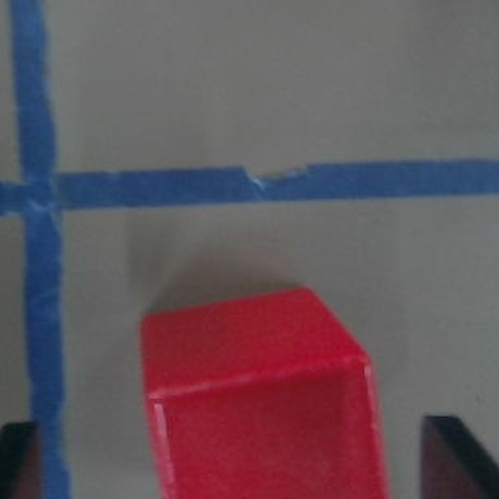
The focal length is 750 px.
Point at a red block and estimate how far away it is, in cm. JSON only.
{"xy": [263, 413], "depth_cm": 16.2}
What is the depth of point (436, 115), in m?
0.199
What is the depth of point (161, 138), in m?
0.196
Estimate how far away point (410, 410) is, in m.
0.213
